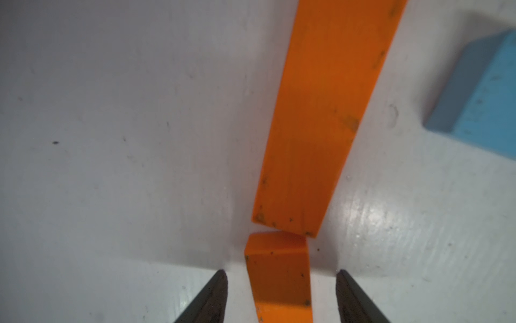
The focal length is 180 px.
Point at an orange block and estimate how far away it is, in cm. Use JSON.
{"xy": [343, 32], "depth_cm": 5.3}
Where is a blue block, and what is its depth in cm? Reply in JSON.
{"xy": [473, 115], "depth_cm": 5.6}
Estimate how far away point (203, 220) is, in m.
0.091
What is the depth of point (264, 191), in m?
0.070
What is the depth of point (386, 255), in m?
0.091
